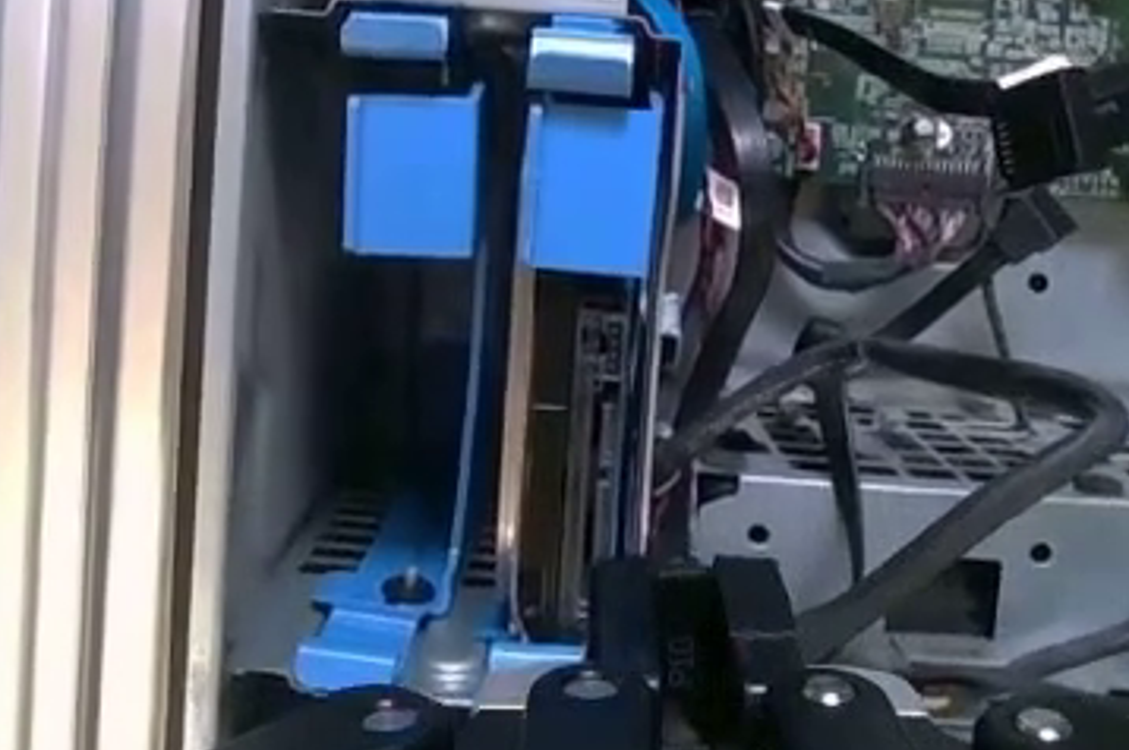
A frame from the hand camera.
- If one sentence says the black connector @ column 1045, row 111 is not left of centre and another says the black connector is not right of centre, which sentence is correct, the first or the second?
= the first
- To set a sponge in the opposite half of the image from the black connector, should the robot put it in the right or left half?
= left
